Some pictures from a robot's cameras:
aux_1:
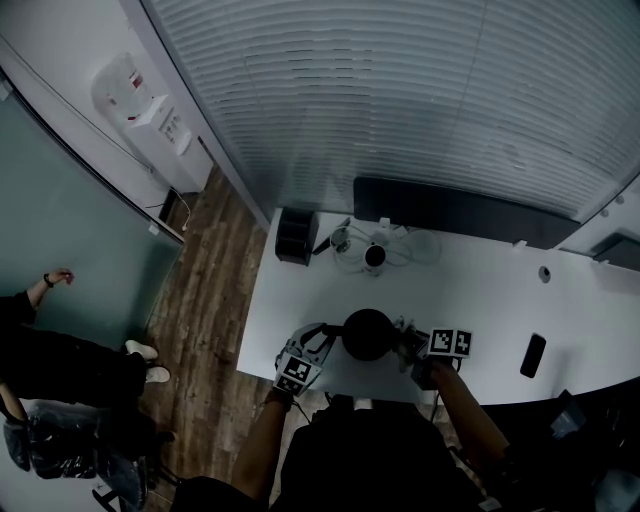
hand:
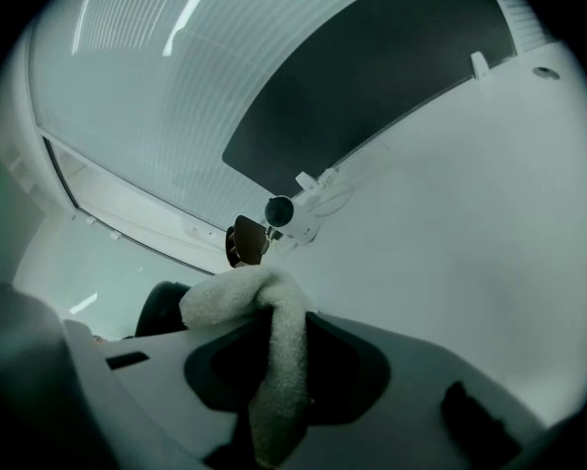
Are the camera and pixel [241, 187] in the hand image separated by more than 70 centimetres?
nope

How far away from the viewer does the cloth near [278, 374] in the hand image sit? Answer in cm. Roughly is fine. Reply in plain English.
The cloth near [278, 374] in the hand image appears at a camera distance of 7 centimetres.

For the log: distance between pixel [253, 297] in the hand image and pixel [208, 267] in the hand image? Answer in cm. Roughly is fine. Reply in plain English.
The distance separating pixel [253, 297] in the hand image and pixel [208, 267] in the hand image is roughly 168 centimetres.

